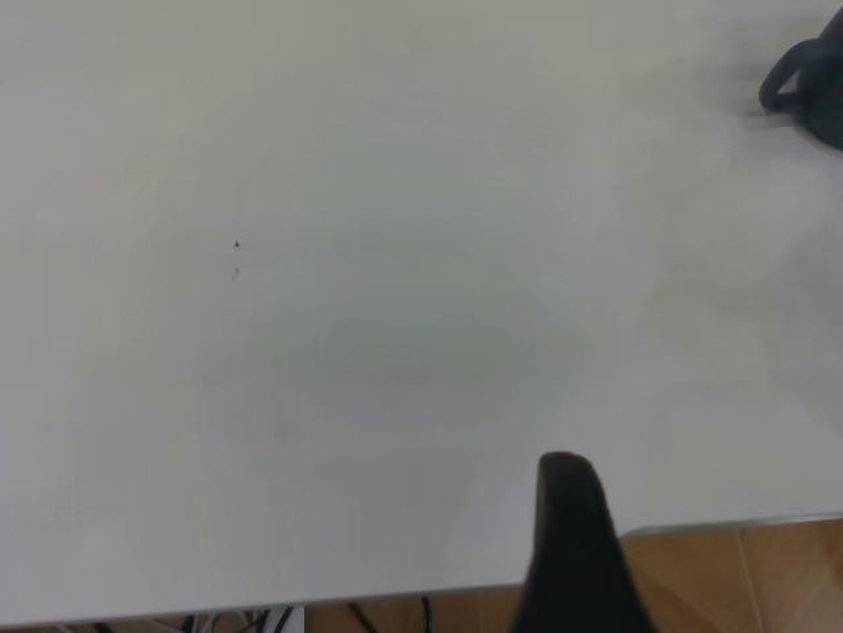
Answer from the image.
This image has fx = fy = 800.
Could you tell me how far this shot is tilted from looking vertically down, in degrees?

26°

